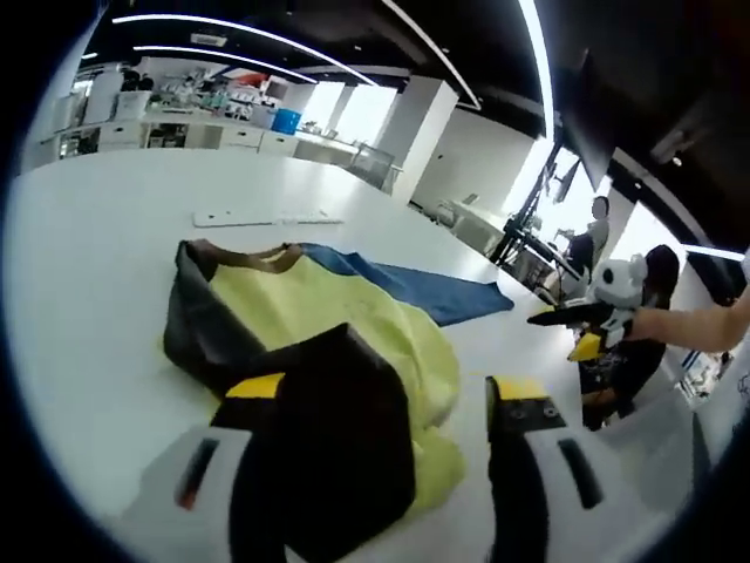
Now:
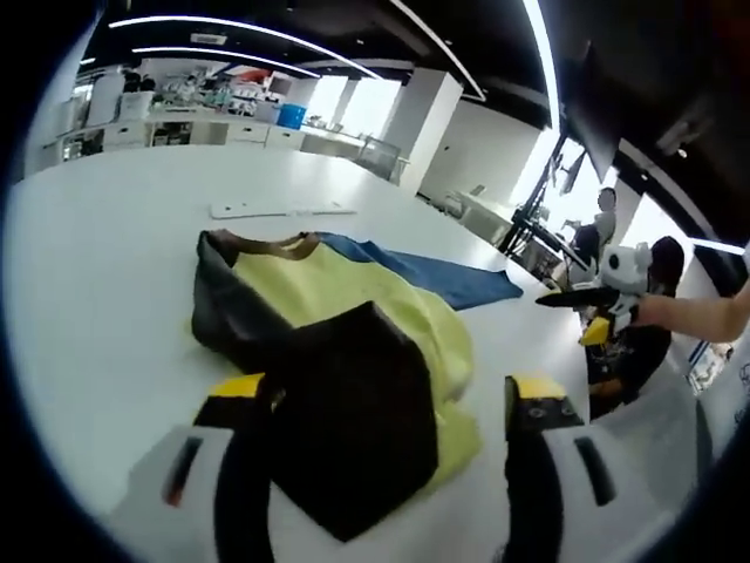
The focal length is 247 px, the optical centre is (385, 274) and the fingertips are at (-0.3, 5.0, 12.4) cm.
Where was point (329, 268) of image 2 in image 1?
[311, 281]
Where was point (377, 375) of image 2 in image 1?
[350, 404]
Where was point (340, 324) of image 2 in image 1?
[312, 348]
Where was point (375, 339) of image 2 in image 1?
[349, 363]
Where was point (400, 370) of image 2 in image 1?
[377, 395]
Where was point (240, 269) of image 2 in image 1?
[217, 283]
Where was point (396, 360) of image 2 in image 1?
[373, 385]
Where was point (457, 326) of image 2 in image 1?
[442, 345]
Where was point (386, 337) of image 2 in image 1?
[360, 361]
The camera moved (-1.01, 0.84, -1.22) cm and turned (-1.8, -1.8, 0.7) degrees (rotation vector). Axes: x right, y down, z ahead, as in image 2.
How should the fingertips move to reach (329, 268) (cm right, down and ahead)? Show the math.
Same point in image 1: (311, 281)
Lens distortion: too large to triangulate
Depth by eye ≈ 29.0 cm
Right of the camera ≈ -6.7 cm
Down from the camera ≈ -0.8 cm
Offset = (right, down, depth) − fingertips = (-6.7, -0.8, 29.0) − (-0.3, 5.0, 12.4) = (-6.4, -5.8, 16.6) cm
Would closing now pinch that exact spot? no
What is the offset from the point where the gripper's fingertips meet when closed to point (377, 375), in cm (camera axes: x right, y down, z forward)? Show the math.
Same point in image 1: (350, 404)
Lens distortion: too large to triangulate
Depth by eye ≈ 13.9 cm
Right of the camera ≈ -0.5 cm
Down from the camera ≈ 6.1 cm
Offset = (right, down, depth) − fingertips = (-0.5, 6.1, 13.9) − (-0.3, 5.0, 12.4) = (-0.2, 1.1, 1.5) cm
Would closing now pinch that exact spot? maybe
